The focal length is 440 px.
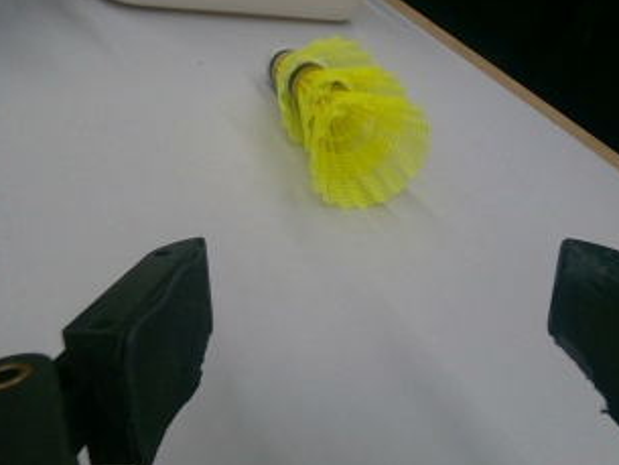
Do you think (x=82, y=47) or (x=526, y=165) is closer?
(x=82, y=47)

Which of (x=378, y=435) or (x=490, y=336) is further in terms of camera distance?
(x=490, y=336)

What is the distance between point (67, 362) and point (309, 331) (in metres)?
0.119

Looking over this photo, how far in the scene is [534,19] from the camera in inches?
50.62

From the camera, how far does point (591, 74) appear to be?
1.298 meters

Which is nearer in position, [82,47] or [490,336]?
[490,336]

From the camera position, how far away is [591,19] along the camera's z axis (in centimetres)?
121.9

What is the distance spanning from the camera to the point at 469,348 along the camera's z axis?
0.626 ft

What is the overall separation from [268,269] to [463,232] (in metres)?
0.120

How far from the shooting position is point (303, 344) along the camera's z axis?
0.172m

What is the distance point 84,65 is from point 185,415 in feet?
0.713

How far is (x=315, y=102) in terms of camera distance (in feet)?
0.751

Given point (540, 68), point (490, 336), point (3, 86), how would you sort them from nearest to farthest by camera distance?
point (490, 336), point (3, 86), point (540, 68)

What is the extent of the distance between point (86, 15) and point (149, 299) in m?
0.309

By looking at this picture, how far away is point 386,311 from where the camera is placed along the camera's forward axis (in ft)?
0.635

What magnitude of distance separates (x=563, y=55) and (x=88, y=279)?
1538 mm

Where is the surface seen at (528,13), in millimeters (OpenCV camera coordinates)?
(664, -664, 1284)

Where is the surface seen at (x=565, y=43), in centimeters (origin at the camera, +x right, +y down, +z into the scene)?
(78.1, -57.6, 128.5)

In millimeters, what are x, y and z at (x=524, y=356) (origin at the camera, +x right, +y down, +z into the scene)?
(100, 57, 196)

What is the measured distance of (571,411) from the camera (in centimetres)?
18.1

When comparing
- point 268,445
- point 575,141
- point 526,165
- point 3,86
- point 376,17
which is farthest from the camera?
point 376,17

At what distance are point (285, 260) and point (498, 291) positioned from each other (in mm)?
112

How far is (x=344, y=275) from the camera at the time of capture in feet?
0.665
